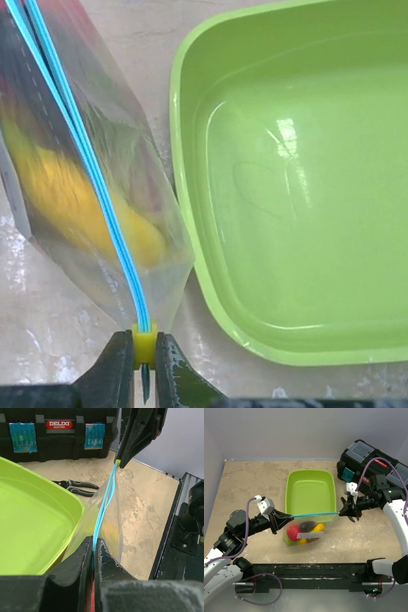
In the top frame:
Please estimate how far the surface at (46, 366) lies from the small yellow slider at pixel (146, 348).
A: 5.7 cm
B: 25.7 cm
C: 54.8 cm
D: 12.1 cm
B
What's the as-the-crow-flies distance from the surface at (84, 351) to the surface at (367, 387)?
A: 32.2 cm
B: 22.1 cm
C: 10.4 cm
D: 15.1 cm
B
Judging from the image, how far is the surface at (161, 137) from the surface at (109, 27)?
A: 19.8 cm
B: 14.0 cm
B
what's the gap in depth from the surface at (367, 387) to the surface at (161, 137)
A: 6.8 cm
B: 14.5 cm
A
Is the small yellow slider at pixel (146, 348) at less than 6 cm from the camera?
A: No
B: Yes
A
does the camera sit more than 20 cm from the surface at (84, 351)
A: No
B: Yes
B
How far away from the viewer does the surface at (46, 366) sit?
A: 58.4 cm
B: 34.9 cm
B
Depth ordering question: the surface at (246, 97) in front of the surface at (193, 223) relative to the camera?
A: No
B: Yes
A
